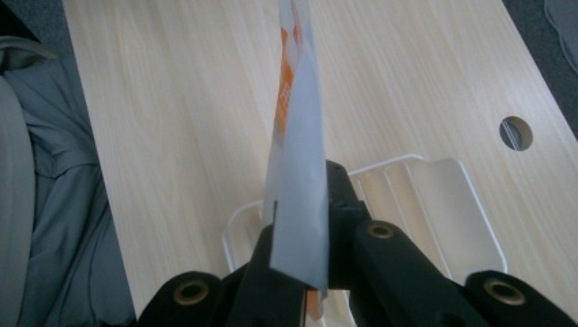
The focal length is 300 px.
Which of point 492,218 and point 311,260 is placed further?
point 492,218

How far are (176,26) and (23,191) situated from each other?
0.873ft

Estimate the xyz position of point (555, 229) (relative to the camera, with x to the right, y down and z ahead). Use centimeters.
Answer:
(34.5, 8.6, 38.0)

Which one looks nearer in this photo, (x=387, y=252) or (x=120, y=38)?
(x=387, y=252)

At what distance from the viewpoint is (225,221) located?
0.334m

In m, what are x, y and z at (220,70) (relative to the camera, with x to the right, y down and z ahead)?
(-0.086, -0.117, 0.372)

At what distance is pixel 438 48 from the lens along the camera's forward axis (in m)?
0.419

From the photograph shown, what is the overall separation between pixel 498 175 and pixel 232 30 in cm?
39.7

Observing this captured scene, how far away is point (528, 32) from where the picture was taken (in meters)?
1.263

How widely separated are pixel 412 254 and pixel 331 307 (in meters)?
0.241

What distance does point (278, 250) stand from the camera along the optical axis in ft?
0.228

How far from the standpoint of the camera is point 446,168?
0.970ft

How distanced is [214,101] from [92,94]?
143 mm

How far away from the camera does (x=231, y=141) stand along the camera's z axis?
0.354 m

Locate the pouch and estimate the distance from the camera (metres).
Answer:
[297, 157], 0.076 metres

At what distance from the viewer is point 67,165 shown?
360 mm

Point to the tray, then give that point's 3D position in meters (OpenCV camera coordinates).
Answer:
(436,198), at (0.157, 0.037, 0.312)

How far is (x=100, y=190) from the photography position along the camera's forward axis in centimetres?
38.8

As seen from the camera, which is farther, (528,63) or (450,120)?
(528,63)
